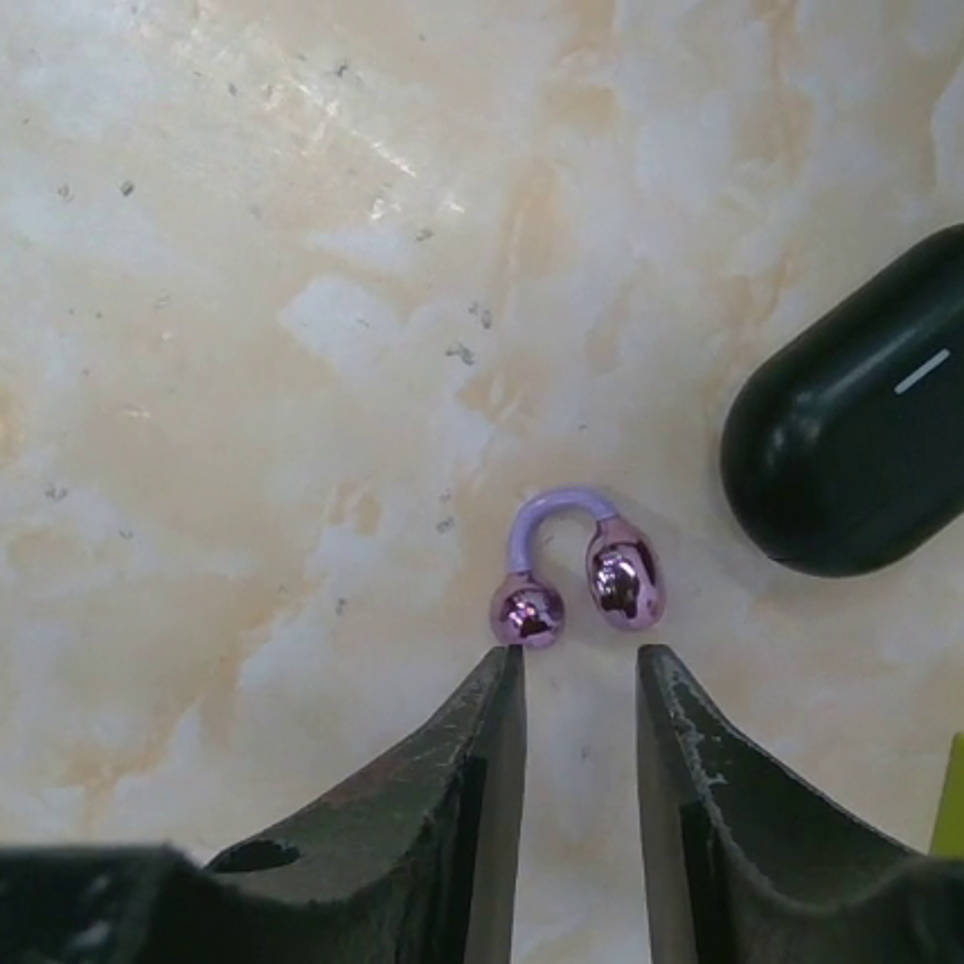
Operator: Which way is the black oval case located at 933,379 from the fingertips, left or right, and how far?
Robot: Right: 2 inches
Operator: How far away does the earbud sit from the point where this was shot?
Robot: 6 inches
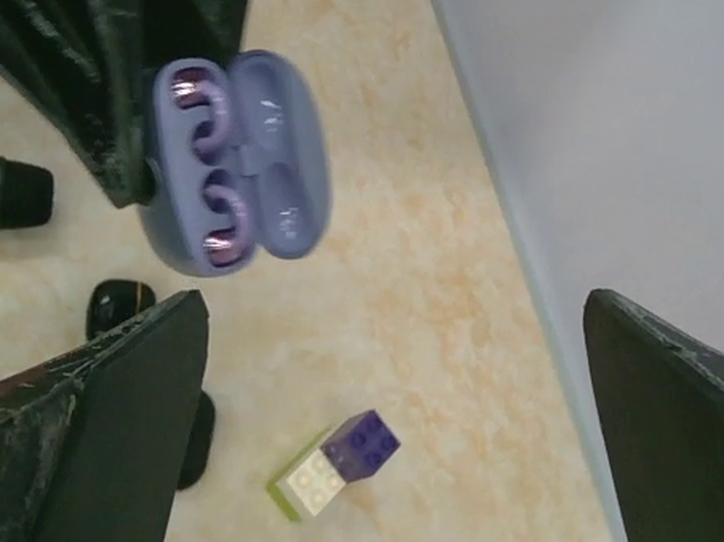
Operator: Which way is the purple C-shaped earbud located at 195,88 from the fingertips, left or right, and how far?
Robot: Left: 2 inches
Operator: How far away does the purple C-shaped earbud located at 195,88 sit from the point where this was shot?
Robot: 8 inches
